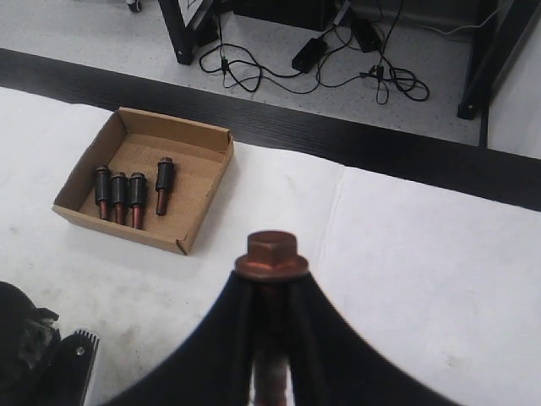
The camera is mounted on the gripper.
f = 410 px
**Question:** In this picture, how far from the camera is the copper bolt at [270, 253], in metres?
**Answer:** 0.108 metres.

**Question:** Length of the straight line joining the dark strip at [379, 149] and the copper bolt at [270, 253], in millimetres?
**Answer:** 446 millimetres.

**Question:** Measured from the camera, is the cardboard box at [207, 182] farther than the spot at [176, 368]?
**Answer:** Yes.

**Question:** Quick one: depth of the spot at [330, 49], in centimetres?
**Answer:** 167.3 centimetres.

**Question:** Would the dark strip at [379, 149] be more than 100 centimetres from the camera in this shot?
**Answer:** No.

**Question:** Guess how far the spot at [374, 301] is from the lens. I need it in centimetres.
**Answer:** 42.3 centimetres.

